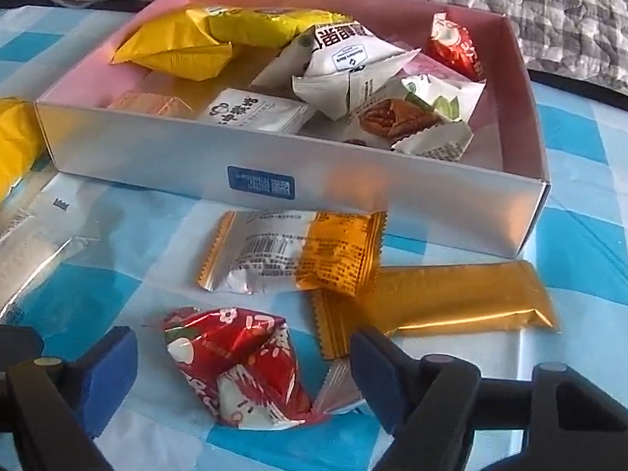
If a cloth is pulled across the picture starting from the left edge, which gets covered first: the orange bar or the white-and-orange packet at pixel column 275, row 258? The white-and-orange packet
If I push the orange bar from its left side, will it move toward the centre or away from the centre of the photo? Away from the centre
